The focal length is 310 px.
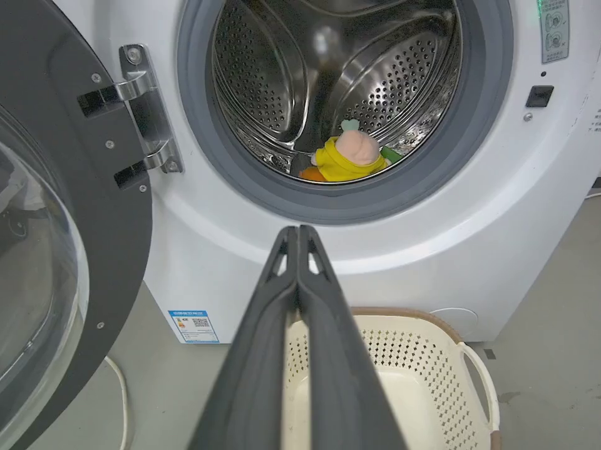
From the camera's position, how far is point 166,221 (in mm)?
410

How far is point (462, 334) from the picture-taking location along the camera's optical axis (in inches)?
21.96

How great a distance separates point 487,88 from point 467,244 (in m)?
0.204

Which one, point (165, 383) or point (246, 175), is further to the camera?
point (165, 383)

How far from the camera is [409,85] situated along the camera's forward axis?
0.666 meters

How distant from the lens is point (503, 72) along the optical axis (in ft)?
0.953

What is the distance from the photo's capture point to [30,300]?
0.284m

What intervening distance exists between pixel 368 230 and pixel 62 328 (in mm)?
350

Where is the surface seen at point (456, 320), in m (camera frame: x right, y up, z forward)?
(0.270, -0.167, 0.528)

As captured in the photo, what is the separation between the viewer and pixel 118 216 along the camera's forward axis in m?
0.312

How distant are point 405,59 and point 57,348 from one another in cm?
73.0

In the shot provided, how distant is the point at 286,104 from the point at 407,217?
1.429 ft

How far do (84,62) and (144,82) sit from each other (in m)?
0.064

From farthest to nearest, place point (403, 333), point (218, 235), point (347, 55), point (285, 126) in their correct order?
1. point (285, 126)
2. point (347, 55)
3. point (403, 333)
4. point (218, 235)

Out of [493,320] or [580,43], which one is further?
[493,320]

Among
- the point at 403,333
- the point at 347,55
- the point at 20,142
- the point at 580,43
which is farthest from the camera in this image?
the point at 347,55

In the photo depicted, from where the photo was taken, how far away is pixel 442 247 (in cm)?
42.1

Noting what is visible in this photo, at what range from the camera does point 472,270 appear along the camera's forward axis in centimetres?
44.6

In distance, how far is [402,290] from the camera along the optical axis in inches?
18.90

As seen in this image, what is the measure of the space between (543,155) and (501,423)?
44.3 centimetres

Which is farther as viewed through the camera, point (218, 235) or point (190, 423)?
point (190, 423)

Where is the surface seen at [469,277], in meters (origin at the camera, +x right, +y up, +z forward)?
(0.253, -0.079, 0.454)

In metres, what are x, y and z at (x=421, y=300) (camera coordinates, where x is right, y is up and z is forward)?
(0.194, -0.122, 0.493)
